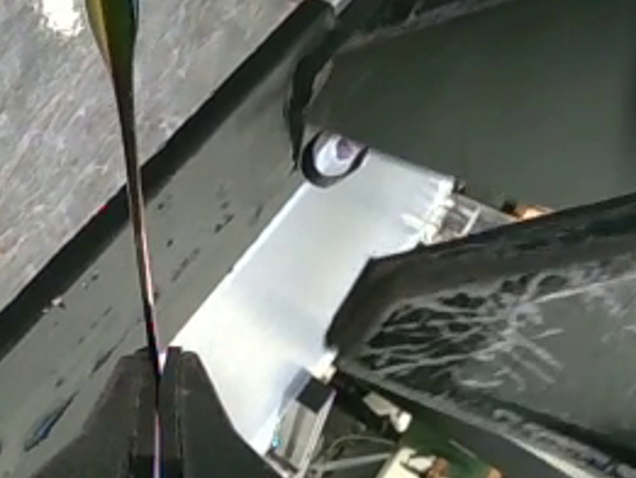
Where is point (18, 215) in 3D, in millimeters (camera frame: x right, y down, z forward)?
(-80, -6, 247)

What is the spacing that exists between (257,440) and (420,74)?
69.9cm

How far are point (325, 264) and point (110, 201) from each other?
1.172 feet

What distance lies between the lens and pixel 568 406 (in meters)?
0.107

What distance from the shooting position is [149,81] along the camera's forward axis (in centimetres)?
27.8

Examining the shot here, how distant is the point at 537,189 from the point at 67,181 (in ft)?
0.499

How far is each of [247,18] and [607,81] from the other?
196 millimetres

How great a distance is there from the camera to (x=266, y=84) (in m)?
0.360

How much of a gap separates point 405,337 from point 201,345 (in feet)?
1.251

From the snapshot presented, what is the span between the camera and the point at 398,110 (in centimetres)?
14.1

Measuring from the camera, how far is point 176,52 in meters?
0.283

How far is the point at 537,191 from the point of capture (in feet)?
0.496

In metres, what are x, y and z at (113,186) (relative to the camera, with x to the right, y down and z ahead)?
(-0.064, -0.016, 0.292)

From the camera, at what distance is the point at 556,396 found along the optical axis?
0.348 feet

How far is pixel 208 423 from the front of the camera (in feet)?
0.359

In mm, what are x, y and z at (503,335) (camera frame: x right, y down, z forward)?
(18, 10, 99)

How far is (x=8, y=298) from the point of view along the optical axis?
266 millimetres
